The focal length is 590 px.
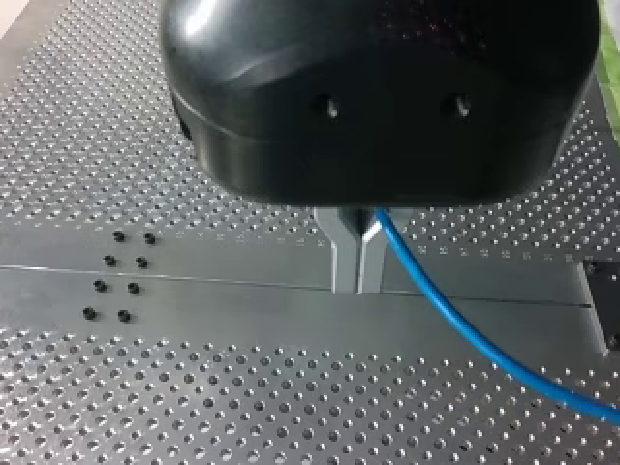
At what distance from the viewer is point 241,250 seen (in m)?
0.568

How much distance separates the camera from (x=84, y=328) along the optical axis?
50.7cm

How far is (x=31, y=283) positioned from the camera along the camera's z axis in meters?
0.538

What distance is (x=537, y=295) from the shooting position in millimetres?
539

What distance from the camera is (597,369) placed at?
0.488 meters

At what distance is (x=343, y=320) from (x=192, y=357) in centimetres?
13.3

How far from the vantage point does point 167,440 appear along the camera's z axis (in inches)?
17.39

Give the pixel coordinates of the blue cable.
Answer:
[479,343]

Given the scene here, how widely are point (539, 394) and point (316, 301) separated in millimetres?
200

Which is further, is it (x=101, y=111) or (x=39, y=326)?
(x=101, y=111)

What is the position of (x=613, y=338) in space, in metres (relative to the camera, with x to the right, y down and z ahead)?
(0.259, 0.090, 0.501)

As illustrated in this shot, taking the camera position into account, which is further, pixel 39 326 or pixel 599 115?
pixel 599 115

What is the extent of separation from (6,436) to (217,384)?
0.525ft

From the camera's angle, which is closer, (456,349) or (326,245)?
(456,349)

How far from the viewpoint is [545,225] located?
1.956 ft

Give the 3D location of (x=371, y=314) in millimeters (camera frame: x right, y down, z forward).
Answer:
(54, 73, 521)

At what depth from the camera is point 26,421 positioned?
0.450 metres

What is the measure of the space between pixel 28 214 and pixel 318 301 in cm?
30.9
